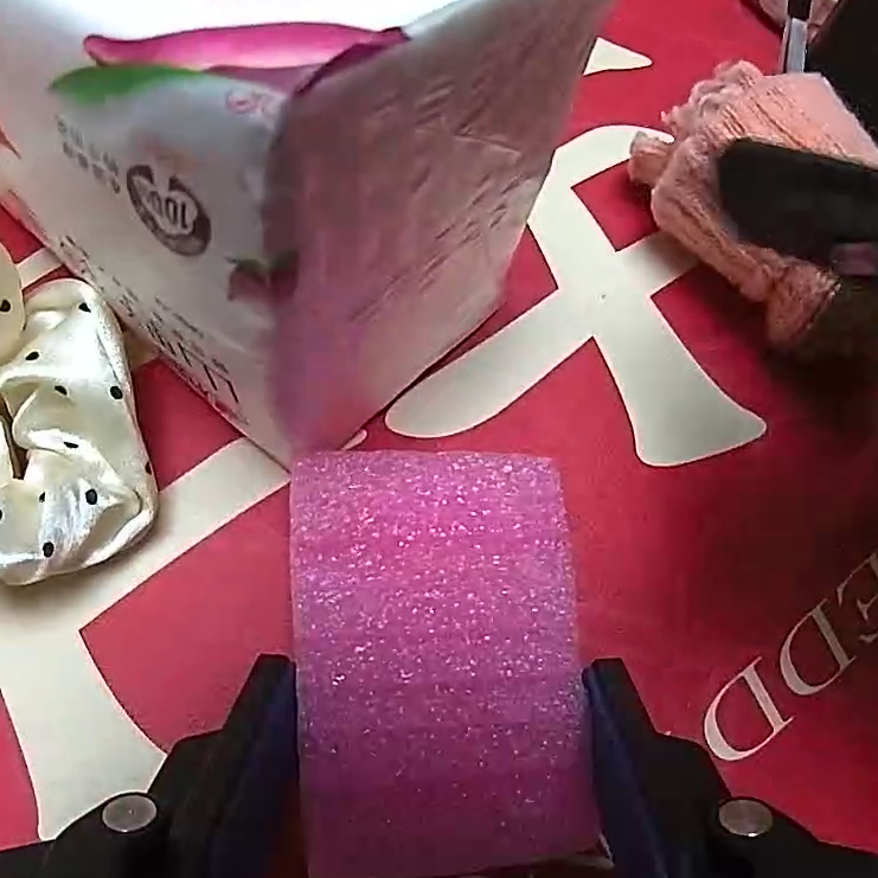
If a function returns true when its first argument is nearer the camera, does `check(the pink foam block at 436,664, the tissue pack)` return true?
no
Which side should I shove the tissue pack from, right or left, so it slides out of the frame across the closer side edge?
right
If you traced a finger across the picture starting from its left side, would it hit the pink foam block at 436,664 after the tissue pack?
yes
